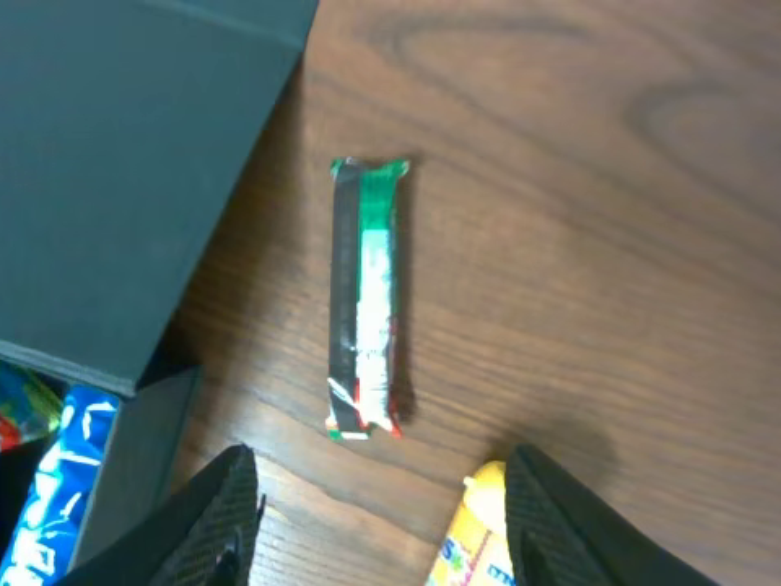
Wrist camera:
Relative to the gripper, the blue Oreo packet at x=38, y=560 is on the left.
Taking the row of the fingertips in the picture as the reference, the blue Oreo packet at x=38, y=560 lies below it.
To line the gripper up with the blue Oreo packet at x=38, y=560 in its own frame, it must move 12.7 centimetres down.
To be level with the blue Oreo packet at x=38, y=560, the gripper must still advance 8.3 centimetres.
